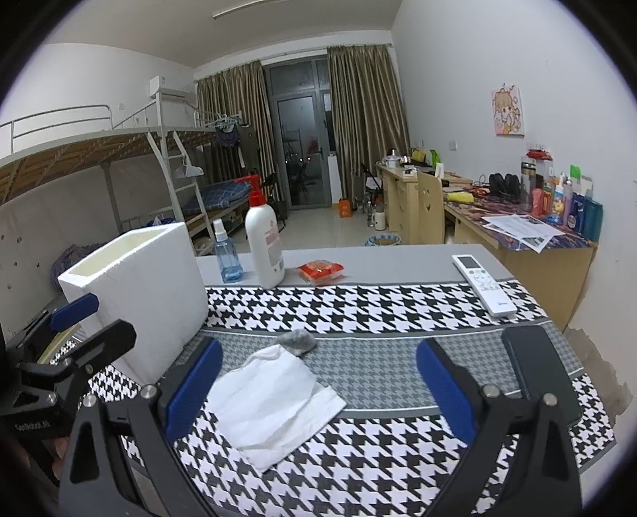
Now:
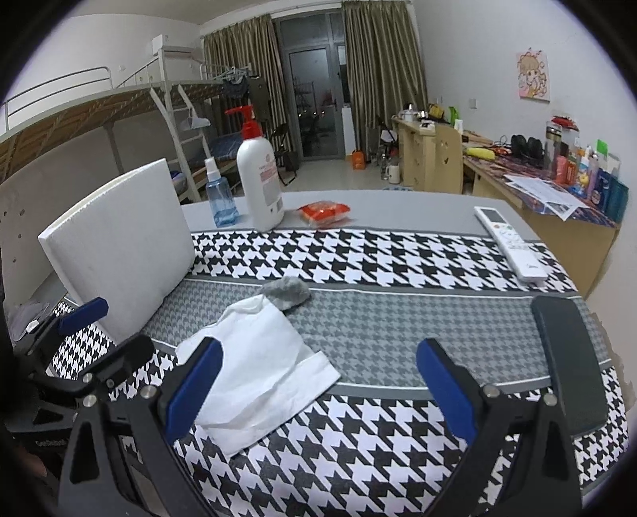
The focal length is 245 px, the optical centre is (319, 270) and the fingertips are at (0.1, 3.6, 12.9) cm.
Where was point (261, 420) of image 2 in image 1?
[287, 441]
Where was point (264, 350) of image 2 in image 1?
[286, 387]
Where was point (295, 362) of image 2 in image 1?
[311, 394]
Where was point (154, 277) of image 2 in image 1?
[176, 328]
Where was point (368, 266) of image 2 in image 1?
[361, 317]
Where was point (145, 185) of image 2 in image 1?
[170, 246]
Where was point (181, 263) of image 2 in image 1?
[199, 316]
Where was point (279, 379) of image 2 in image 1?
[300, 408]
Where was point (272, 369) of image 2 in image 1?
[293, 401]
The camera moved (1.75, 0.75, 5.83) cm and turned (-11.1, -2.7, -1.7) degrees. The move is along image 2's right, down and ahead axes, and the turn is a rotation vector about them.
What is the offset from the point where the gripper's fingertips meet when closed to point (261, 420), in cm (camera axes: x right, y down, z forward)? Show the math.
Match in image 1: (287, 441)
Lens distortion: too large to triangulate
Depth: about 14.7 cm
Right of the camera: about -4.1 cm
Down from the camera: about 10.7 cm
From the fingertips = (right, down, depth) - fingertips = (-4.1, 10.7, 14.7) - (0.1, 3.6, 12.9) = (-4.2, 7.1, 1.8) cm
Between the fingers? no
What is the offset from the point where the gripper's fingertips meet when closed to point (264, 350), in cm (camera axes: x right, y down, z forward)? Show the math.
Match in image 1: (286, 387)
Lens distortion: small
Corrected for the turn = (286, 387) rotated by (11.1, 2.7, 1.7) degrees = (297, 332)
Shift in x = 297 - 264 = 33 px
Pixels from centre = 297 - 319 = -22 px
Depth = (focal length * move right - pixels from centre * move ahead) / shift = (245 * 1.75 - (-22) * 5.83) / 33 = (428.75 - (-128.26)) / 33 = 557.01 / 33 = 16.9 cm
Right of the camera: about -4.0 cm
Down from the camera: about 5.9 cm
From the fingertips = (right, down, depth) - fingertips = (-4.0, 5.9, 16.9) - (0.1, 3.6, 12.9) = (-4.1, 2.3, 4.0) cm
Between the fingers? no
